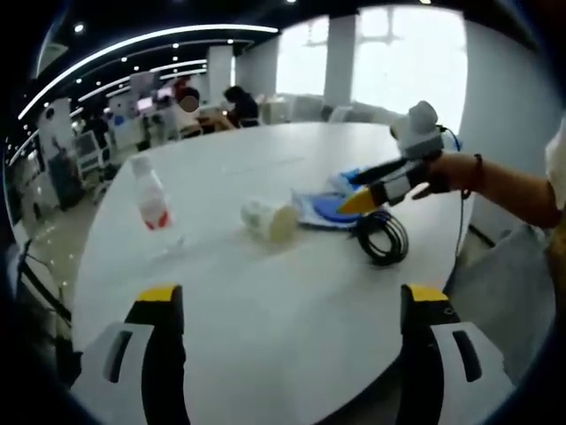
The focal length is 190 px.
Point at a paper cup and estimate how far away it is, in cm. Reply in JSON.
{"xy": [271, 221], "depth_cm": 28.8}
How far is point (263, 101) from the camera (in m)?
2.72
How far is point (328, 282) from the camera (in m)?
0.26
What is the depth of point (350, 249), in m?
0.31
